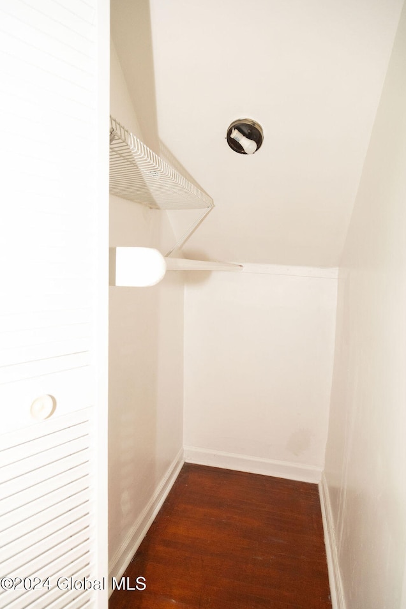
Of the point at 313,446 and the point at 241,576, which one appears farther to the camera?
the point at 313,446

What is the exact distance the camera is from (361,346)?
145 cm

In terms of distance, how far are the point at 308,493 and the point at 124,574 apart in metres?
1.25

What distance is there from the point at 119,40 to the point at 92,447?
1.37m

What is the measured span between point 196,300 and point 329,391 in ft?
3.63

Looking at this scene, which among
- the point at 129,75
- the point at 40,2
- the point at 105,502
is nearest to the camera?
the point at 40,2

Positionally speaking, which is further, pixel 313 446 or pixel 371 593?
pixel 313 446

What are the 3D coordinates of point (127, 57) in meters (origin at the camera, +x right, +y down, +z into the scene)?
(-0.28, -0.93, 1.33)

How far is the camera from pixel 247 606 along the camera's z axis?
5.07ft

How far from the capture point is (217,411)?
8.59 feet

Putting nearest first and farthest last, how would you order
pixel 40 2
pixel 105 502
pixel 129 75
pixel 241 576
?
1. pixel 40 2
2. pixel 105 502
3. pixel 129 75
4. pixel 241 576

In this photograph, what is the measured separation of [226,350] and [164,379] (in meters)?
0.55

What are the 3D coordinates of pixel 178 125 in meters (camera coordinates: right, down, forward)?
(-0.11, -0.77, 1.53)

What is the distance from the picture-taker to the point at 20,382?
0.71 metres

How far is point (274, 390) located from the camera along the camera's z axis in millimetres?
2510

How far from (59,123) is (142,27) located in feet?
2.58

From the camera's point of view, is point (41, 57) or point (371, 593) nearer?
point (41, 57)

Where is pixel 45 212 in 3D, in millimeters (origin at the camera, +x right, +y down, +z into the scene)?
(-323, -189, 725)

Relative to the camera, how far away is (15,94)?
66 cm

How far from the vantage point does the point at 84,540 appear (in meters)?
0.86

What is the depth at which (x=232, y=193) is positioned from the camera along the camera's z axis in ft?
5.96

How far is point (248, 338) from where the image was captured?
2.53 metres

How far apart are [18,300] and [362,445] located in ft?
4.06
